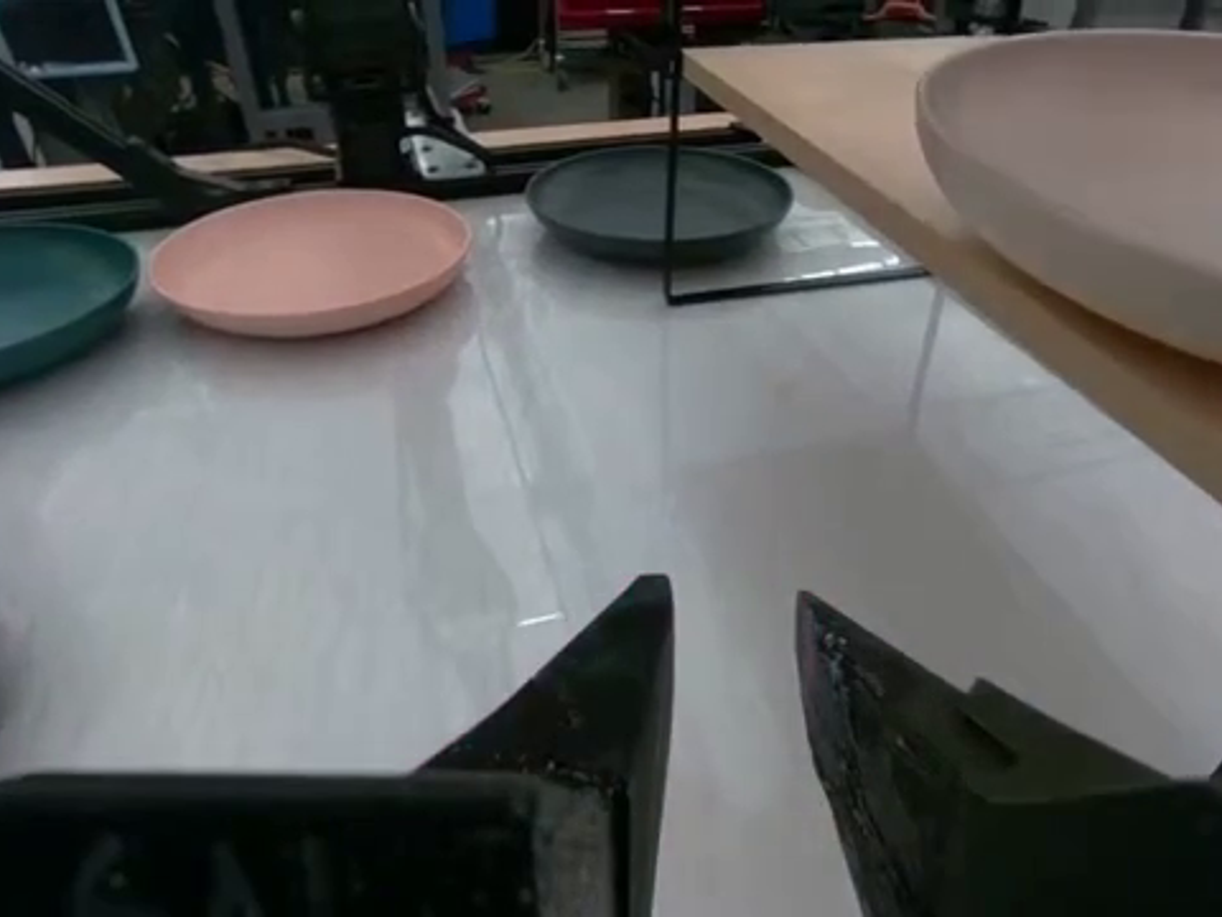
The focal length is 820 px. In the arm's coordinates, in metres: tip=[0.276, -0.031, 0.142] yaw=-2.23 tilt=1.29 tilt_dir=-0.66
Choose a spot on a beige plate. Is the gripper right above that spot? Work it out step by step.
Beige plate: pixel (1202, 166)
Where the gripper would land: below the picture
Gap right in the picture ~ 0.169 m
Gap up in the picture ~ 0.187 m
Picture right, in the arm's axes = (cos(yaw), sin(yaw)) = (cos(-2.23), sin(-2.23)) = (-0.612, -0.790)
Picture up, in the arm's axes = (-sin(yaw), cos(yaw)) = (0.790, -0.612)
Move = gap right * picture right + gap up * picture up = 0.169 * (-0.612, -0.790) + 0.187 * (0.790, -0.612) = (0.044, -0.248) m
Target = tip + move = (0.276, -0.031) + (0.044, -0.248) = (0.320, -0.279) m
Length of the move = sqrt(0.044**2 + (-0.248)**2) = 0.252 m
Lined up (within 0.02 m)? 0.252 >= 0.02, so no
